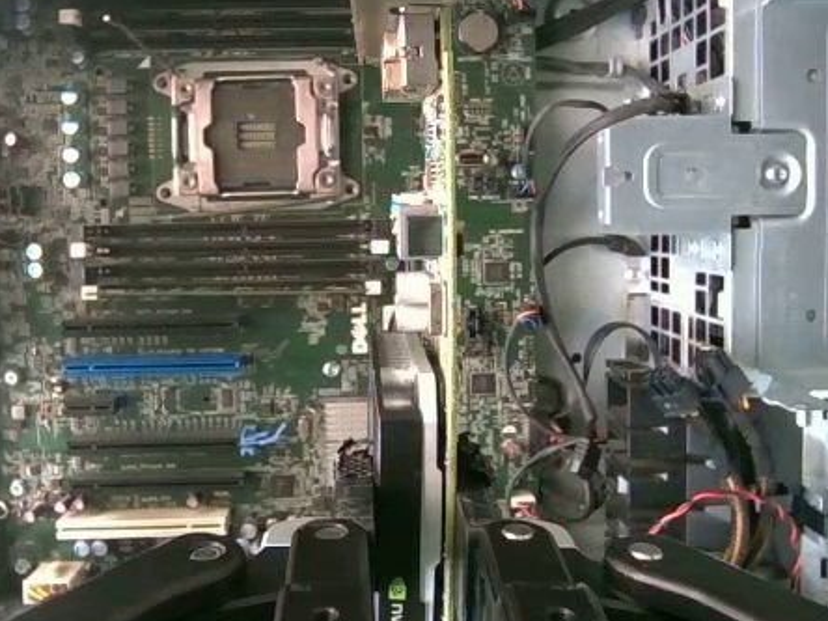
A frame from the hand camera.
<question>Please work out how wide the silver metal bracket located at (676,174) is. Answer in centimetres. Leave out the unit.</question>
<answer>4.8</answer>
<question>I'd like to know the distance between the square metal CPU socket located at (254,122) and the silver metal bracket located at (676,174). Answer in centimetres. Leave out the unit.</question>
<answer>20.1</answer>
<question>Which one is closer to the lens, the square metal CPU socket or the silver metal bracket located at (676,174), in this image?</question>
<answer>silver metal bracket</answer>
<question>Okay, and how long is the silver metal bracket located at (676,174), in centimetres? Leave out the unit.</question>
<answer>8.6</answer>
